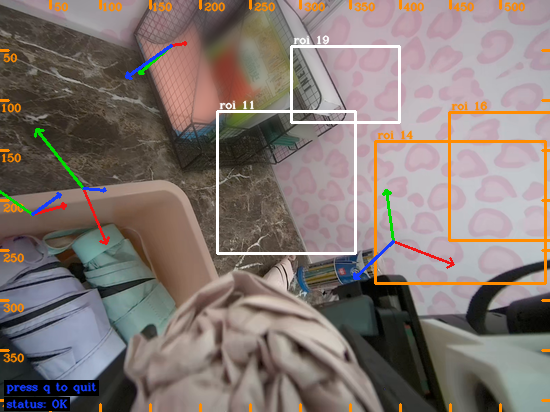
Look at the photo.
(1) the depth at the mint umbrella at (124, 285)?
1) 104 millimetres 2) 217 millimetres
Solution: 2
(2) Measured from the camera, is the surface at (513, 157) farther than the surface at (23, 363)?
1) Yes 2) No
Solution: 1
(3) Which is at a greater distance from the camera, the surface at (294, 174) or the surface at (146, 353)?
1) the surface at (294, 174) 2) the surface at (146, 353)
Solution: 1
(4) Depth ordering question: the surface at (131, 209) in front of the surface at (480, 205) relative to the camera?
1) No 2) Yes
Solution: 2
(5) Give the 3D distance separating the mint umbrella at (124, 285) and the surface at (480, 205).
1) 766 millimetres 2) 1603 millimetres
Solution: 1
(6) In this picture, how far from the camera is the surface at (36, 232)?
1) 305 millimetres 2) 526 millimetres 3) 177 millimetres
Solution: 3
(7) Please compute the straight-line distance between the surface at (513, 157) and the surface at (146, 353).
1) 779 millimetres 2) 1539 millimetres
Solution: 1
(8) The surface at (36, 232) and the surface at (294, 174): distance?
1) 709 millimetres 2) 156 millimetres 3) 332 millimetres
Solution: 1
